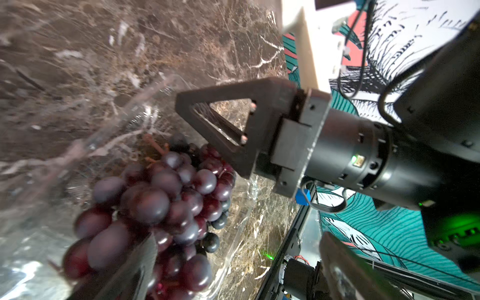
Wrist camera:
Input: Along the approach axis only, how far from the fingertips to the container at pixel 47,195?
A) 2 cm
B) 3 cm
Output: B
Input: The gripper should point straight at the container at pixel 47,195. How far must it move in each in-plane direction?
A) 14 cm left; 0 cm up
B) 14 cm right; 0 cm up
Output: A
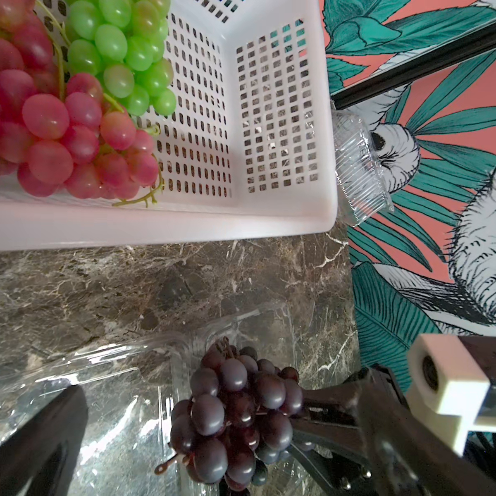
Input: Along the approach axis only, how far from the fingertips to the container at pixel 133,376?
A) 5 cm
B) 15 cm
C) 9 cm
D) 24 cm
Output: C
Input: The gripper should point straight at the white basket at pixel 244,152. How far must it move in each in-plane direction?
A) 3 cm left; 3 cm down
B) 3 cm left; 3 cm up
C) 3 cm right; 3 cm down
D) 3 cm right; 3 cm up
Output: D
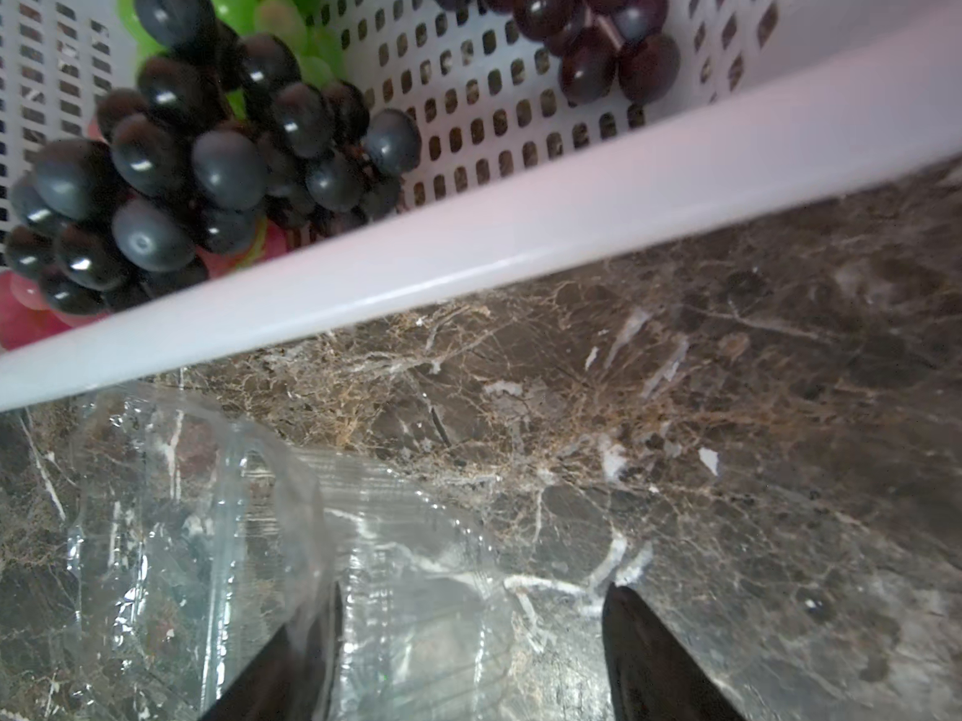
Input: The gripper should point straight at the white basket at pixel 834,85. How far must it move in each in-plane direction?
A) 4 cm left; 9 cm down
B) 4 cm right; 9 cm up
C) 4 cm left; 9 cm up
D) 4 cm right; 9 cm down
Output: B
